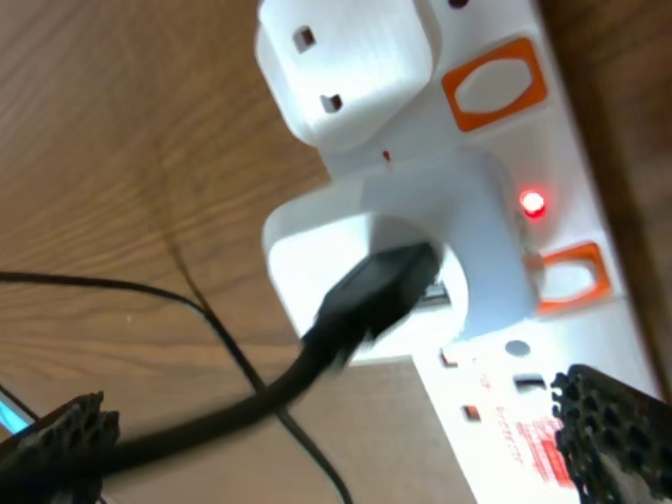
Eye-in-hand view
**Question:** Estimate how far from the lens the spot at pixel (212, 468) is. (in inches)
**Answer:** 12.6 inches

**Question:** Is it the case that the spot at pixel (293, 62) is closer to the camera than the spot at pixel (485, 268)? Return a boolean.
**Answer:** false

**Question:** How far does the spot at pixel (293, 62) sit from the spot at pixel (212, 468), in inches?
**Answer:** 11.5 inches

